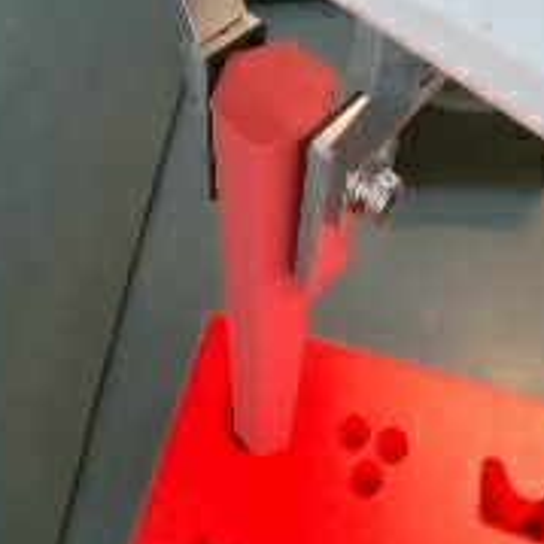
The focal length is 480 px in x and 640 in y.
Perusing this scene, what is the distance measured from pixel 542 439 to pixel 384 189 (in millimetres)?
197

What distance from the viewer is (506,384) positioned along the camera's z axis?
0.317 m

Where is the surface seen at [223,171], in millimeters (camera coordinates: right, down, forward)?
(-13, -19, 125)

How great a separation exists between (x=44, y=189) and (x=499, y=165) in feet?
1.145

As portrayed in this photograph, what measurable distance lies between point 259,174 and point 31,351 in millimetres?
250

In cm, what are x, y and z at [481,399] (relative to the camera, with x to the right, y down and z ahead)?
(11.2, 5.2, 25.9)

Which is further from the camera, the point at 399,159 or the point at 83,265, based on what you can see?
the point at 399,159

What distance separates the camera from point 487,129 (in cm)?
36.8

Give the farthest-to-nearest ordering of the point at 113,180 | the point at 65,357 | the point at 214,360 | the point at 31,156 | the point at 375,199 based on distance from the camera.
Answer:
the point at 113,180 > the point at 31,156 > the point at 65,357 > the point at 214,360 > the point at 375,199

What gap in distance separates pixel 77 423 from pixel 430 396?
0.734ft

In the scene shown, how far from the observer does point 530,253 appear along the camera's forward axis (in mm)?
366

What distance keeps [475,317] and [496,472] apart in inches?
4.53

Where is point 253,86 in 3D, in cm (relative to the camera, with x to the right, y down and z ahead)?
(-0.5, -3.4, 12.0)

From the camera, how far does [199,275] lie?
14.92 inches

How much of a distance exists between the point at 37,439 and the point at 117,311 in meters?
0.095

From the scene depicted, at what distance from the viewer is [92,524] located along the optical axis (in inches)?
11.33

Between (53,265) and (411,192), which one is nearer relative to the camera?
(53,265)

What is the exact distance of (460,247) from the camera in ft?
1.227

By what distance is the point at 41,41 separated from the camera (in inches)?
14.93

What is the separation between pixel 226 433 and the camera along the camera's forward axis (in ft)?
0.857

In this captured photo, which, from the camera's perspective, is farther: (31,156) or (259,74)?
(31,156)

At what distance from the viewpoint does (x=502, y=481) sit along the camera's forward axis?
241 millimetres

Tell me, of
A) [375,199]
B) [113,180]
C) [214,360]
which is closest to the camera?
[375,199]
